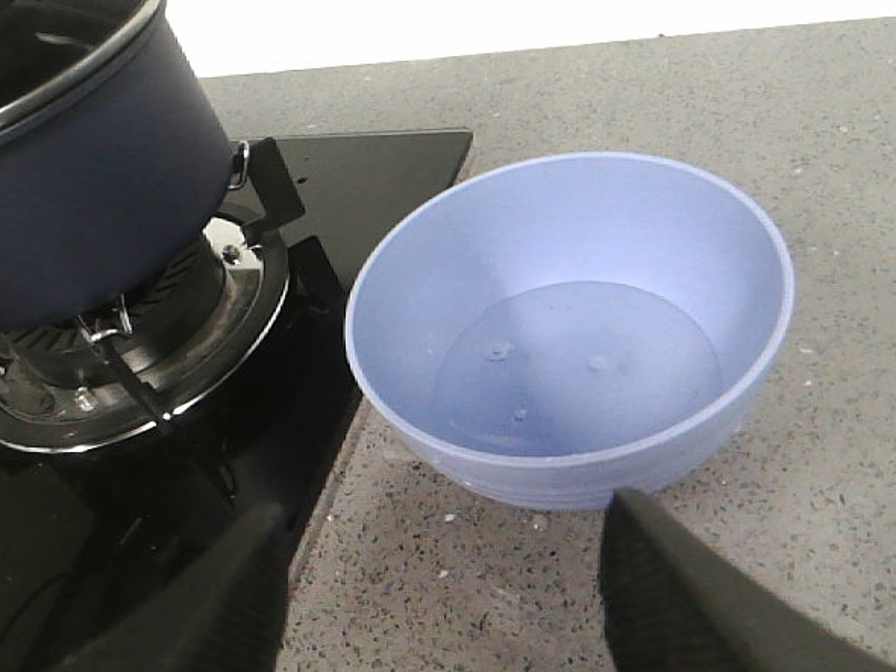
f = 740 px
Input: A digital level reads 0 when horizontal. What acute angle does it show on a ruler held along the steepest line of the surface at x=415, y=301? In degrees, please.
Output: About 75 degrees
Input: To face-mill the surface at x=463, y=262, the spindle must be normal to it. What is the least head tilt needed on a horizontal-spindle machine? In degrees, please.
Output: About 16 degrees
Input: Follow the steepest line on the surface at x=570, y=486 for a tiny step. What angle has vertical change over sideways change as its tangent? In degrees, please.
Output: About 80 degrees
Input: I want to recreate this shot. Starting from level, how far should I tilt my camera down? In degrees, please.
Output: About 45 degrees
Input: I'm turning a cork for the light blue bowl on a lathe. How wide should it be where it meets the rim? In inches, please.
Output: About 6 inches
